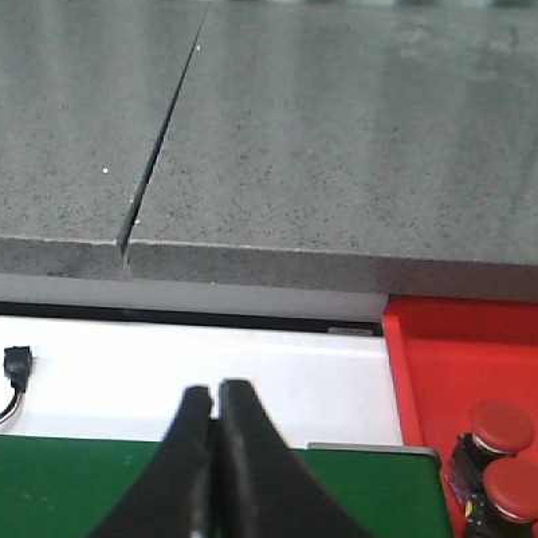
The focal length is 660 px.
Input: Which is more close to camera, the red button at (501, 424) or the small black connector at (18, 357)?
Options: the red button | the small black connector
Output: the red button
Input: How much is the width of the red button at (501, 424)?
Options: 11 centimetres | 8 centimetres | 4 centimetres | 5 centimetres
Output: 4 centimetres
